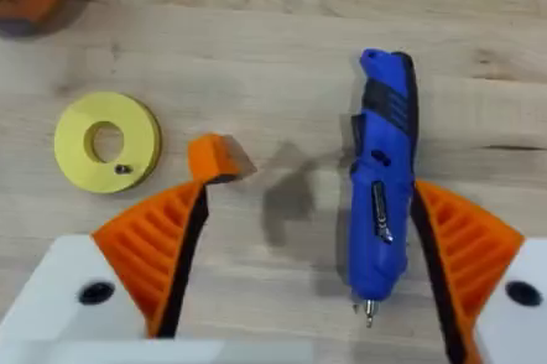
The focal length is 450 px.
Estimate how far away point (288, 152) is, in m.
0.405
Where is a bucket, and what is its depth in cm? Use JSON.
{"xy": [12, 1], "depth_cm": 34.9}
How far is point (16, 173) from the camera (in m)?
0.413
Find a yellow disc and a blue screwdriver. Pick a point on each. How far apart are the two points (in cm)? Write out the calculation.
Yellow disc: at (103, 108), depth ≈ 39.5 cm
Blue screwdriver: at (386, 120), depth ≈ 36.4 cm
Gap across the image ≈ 24.1 cm
Depth gap = 39.5 - 36.4 = 3.1 cm
Total distance = √(gap across the image² + depth gap²) = √(24.1² + 3.1²) = 24.3 cm
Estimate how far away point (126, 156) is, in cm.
39.4
